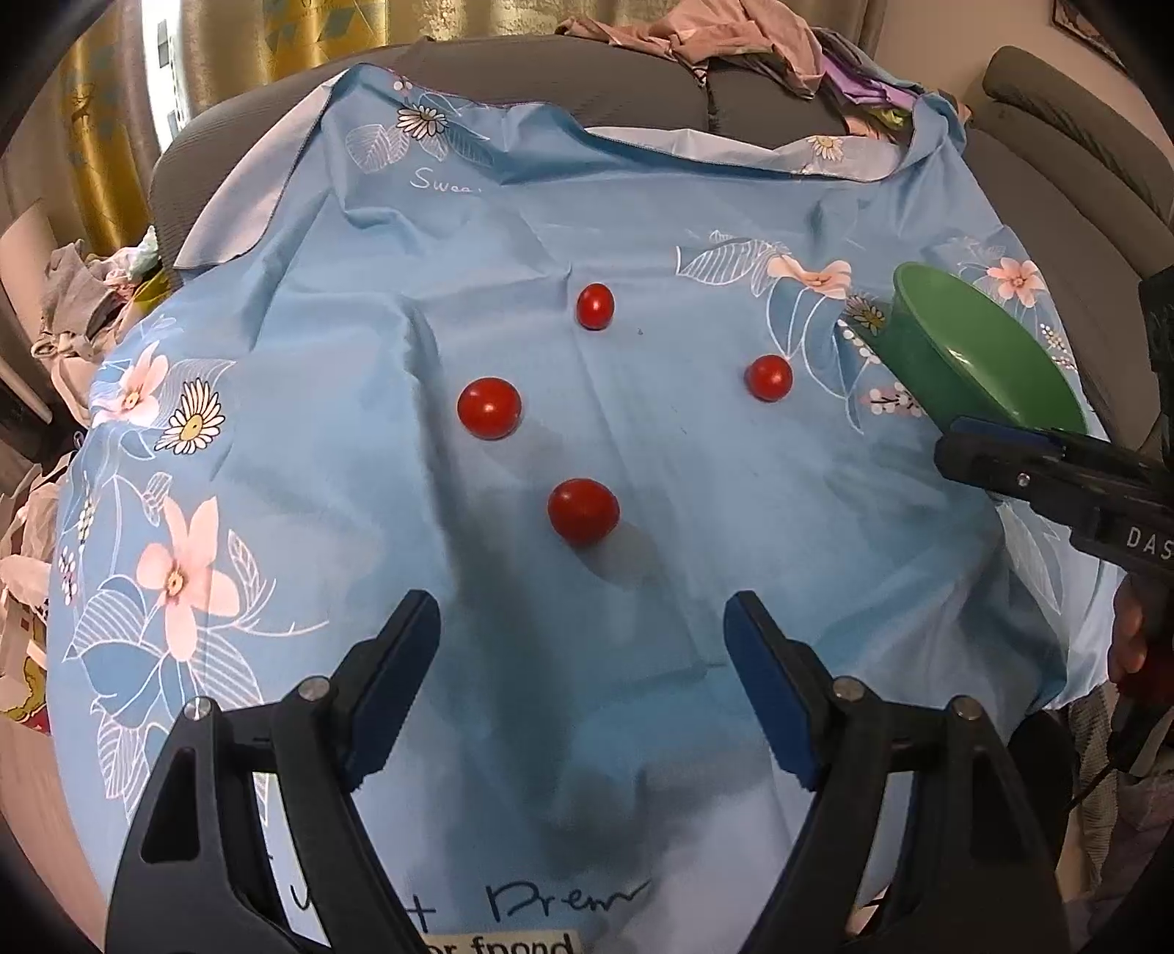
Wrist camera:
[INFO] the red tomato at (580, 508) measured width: 3.0 cm
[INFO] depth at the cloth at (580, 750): 14.4 cm
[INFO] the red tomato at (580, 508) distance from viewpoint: 18.5 cm
